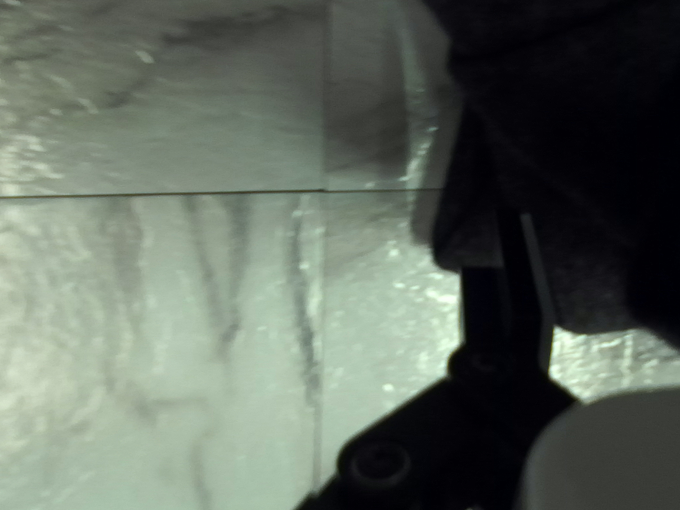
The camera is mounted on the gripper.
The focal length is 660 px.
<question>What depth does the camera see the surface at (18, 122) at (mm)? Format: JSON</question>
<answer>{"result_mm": 149}</answer>
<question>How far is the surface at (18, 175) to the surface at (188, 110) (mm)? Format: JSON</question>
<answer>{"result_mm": 37}</answer>
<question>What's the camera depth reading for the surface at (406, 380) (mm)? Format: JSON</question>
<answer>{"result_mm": 190}</answer>
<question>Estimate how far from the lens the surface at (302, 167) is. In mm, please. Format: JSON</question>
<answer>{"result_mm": 162}</answer>
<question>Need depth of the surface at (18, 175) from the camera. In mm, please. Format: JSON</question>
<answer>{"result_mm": 153}</answer>
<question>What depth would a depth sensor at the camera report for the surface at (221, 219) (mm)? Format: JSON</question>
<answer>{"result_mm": 164}</answer>
